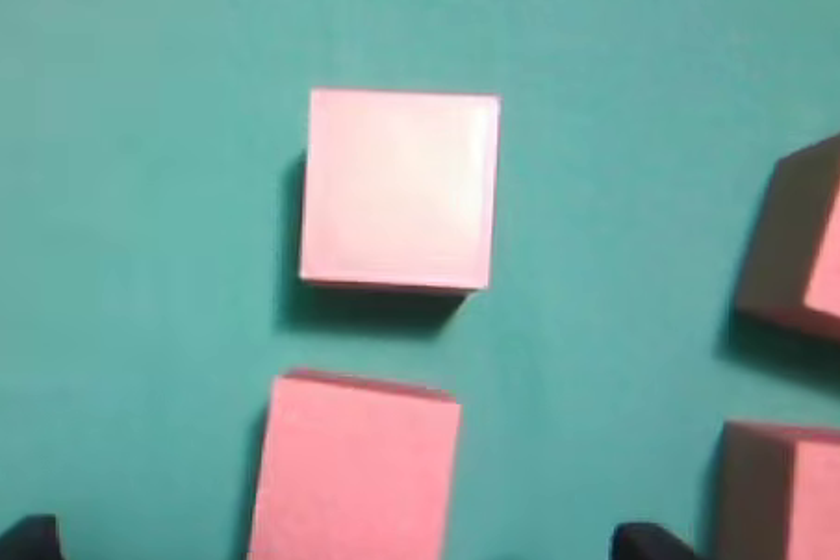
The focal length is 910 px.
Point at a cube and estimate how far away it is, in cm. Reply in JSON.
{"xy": [355, 481], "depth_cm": 14.6}
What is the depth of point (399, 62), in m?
0.180
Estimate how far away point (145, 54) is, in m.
0.184
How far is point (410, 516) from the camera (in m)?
0.145
